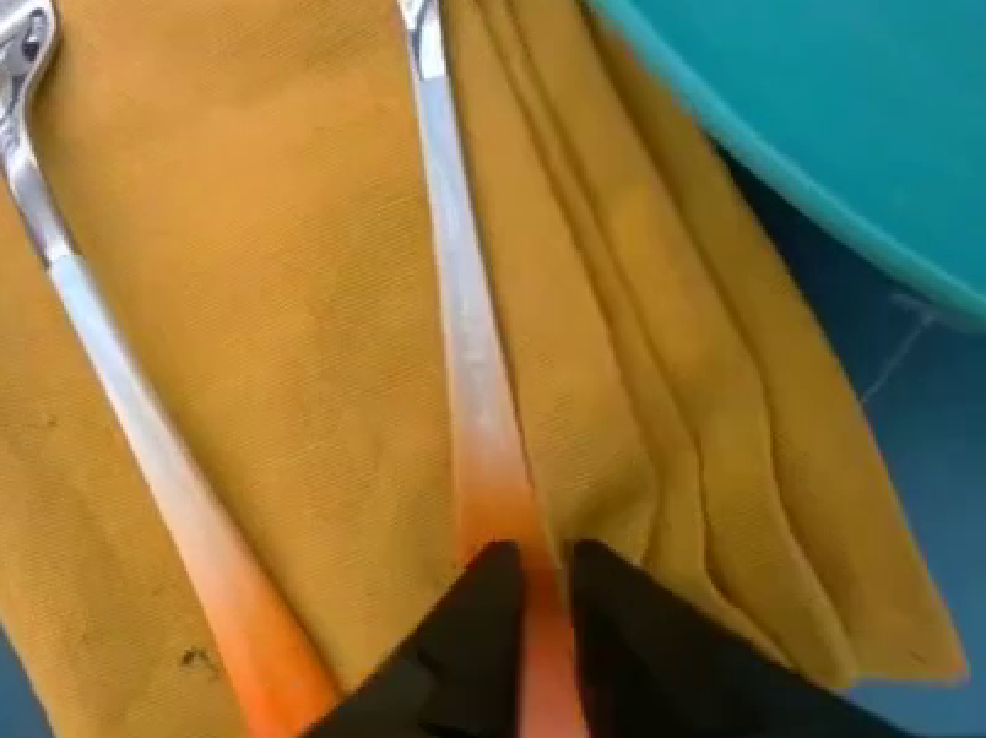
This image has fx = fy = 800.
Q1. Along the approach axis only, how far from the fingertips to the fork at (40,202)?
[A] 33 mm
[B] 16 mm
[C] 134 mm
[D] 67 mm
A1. [A]

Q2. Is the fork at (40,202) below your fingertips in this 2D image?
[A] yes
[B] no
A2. [B]

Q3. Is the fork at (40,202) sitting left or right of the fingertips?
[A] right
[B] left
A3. [B]

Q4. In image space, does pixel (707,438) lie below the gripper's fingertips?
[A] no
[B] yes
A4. [A]

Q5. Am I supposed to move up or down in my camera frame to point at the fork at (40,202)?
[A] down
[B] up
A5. [B]

